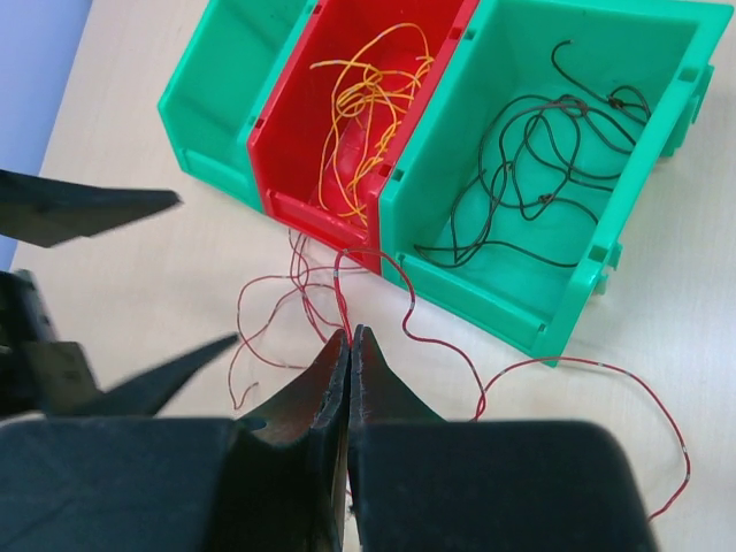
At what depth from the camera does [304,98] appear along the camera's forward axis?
13.17 inches

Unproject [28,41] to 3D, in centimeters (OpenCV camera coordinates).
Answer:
(-47.7, -33.1, 62.7)

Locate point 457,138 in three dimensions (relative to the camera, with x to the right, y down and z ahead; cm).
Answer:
(5.4, -8.8, 28.4)

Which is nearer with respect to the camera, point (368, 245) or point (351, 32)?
point (368, 245)

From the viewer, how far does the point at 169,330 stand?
0.428 metres

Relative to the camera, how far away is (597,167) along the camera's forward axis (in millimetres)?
286

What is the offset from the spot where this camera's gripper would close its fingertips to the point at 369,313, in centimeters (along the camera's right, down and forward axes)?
(0.5, 0.6, 18.8)

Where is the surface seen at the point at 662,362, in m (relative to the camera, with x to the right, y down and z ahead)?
(0.162, 0.046, 0.249)

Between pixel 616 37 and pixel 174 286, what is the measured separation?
401mm

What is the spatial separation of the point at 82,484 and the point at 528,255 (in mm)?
291

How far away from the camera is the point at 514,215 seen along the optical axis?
0.994ft

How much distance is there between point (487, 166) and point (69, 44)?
0.691 meters

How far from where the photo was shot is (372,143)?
0.365 metres

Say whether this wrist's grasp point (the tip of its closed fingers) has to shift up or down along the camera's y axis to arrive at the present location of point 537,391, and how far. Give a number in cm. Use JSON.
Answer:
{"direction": "down", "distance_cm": 4.9}

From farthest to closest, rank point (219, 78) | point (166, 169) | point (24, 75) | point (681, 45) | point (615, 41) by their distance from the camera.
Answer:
point (24, 75) → point (166, 169) → point (219, 78) → point (615, 41) → point (681, 45)

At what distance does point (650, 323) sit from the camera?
10.06 inches

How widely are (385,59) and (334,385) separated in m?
0.340

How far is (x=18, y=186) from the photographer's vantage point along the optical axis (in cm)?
19.6

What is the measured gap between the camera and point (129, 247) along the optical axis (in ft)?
1.578

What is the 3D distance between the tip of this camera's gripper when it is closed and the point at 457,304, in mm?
139

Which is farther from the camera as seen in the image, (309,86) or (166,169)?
(166,169)

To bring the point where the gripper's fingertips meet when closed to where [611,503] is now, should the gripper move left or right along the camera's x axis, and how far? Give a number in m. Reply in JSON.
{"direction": "right", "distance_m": 0.021}

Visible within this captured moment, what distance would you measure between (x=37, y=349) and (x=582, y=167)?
1.045 ft

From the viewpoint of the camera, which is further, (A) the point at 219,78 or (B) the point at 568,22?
(A) the point at 219,78

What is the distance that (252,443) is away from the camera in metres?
0.038

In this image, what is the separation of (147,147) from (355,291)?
12.91 inches

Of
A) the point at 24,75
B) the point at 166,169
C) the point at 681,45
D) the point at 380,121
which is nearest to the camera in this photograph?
the point at 681,45
